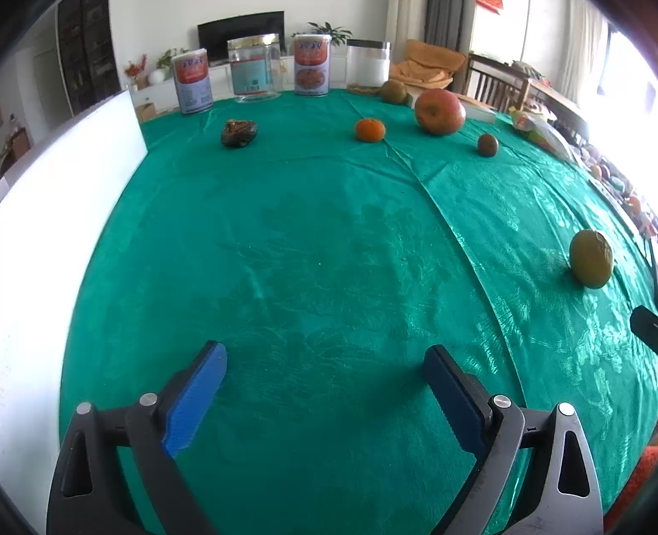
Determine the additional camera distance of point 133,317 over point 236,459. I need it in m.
0.037
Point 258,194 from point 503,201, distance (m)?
0.226
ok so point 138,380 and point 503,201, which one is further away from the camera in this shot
point 503,201
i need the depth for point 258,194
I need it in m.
0.191
